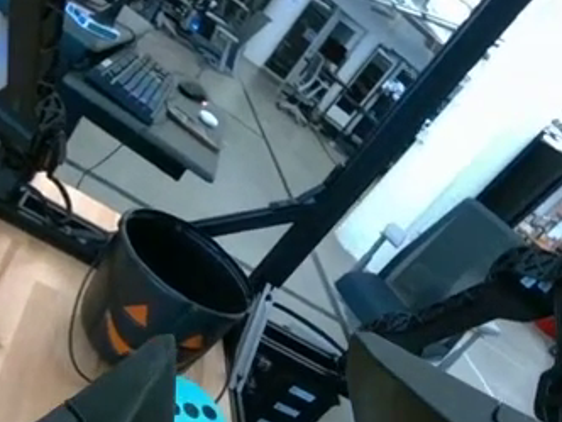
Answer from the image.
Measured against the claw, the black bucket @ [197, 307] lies left.
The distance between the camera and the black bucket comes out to 0.532 metres.
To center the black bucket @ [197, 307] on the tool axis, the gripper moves 0.032 metres to the left and 0.170 metres down.
